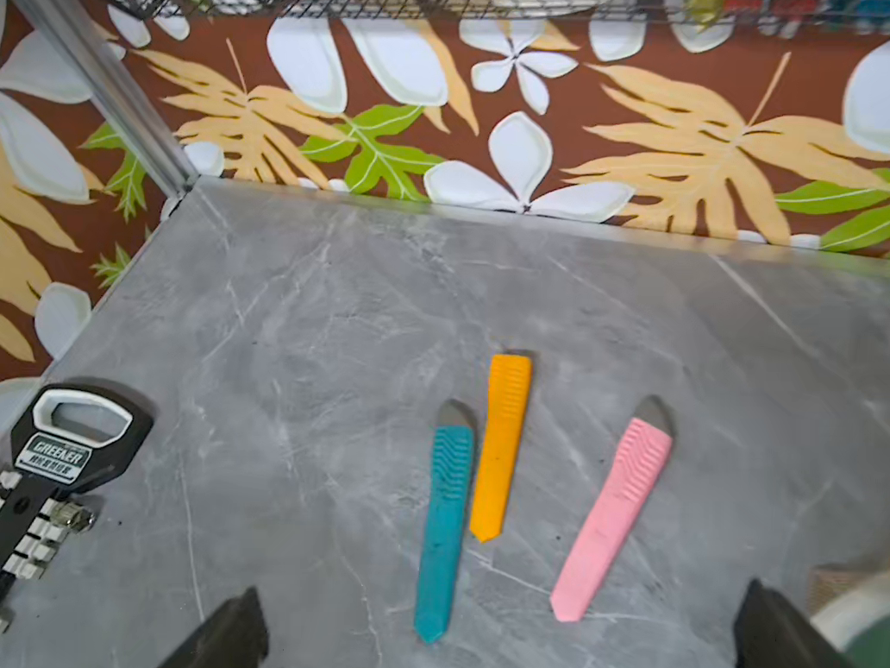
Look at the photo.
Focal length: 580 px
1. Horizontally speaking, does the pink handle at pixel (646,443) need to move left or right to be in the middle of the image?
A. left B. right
A. left
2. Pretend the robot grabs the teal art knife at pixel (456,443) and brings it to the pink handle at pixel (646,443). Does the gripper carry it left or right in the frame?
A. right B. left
A. right
